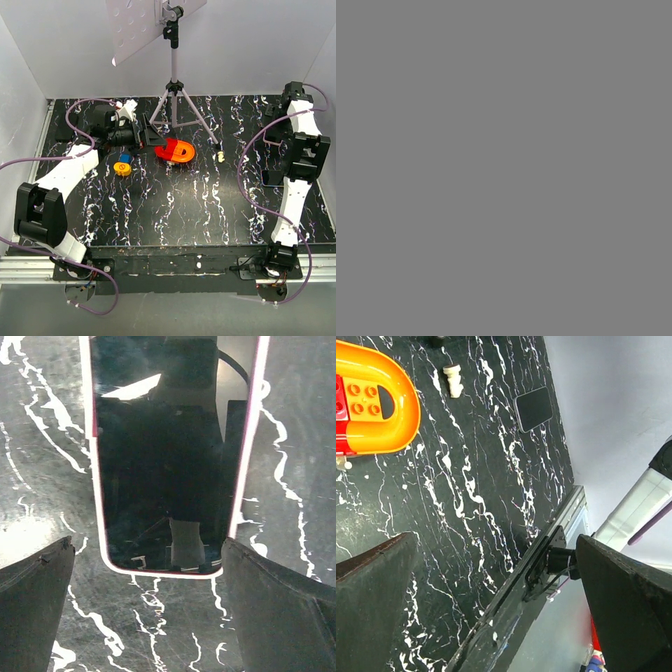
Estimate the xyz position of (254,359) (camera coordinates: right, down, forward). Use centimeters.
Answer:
(3.7, -6.3, 12.1)

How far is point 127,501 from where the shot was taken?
147 mm

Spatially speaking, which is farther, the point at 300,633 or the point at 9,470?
the point at 9,470

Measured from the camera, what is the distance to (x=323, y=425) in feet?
0.45

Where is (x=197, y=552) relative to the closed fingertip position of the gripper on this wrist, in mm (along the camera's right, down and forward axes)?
(28, 6, 12)

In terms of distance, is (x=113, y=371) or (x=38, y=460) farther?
(x=38, y=460)

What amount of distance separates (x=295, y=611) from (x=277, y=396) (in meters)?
0.10

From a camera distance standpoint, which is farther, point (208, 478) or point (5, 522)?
point (5, 522)

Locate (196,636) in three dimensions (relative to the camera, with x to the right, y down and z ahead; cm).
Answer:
(2.2, 10.2, 21.0)

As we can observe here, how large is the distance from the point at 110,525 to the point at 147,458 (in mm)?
44

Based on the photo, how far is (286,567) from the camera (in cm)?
10.3

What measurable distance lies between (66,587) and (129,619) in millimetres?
86

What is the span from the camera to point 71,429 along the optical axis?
13.9 cm

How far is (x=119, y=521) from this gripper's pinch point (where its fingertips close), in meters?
0.02

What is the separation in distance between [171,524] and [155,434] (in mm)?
50

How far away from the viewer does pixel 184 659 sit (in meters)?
0.22

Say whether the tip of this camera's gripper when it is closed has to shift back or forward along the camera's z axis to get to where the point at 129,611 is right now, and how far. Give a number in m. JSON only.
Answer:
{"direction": "forward", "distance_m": 0.051}

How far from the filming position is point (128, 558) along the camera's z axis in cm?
16.3

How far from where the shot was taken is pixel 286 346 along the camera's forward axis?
0.401 feet

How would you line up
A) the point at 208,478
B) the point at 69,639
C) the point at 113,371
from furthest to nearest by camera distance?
the point at 69,639 > the point at 208,478 > the point at 113,371

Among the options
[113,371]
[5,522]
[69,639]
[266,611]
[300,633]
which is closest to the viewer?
[300,633]

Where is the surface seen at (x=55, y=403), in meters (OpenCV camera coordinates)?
(-0.056, -0.050, 0.133)

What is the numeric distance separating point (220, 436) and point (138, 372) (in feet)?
0.16

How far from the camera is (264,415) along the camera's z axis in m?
0.14

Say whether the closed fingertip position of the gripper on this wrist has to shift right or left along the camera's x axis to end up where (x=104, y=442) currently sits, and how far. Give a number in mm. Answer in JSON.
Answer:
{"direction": "left", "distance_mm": 19}

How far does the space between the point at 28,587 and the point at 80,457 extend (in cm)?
7.7

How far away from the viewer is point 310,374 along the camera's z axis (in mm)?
127
